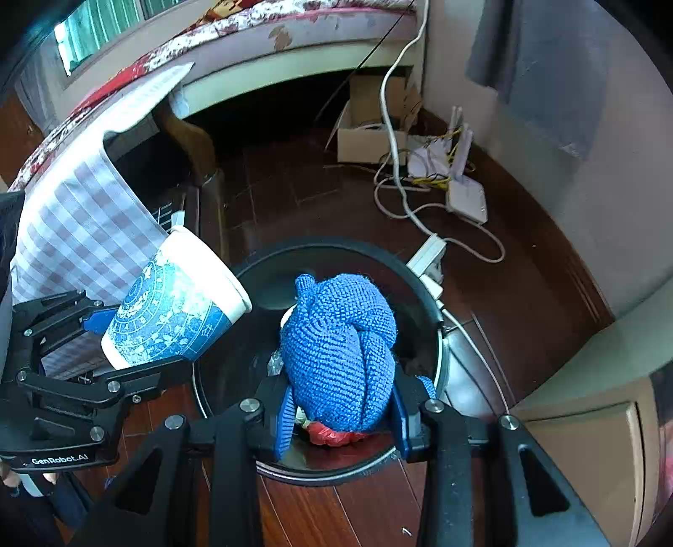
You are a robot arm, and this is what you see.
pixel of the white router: (467, 198)
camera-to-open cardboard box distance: 620 millimeters.
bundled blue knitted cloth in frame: Yes.
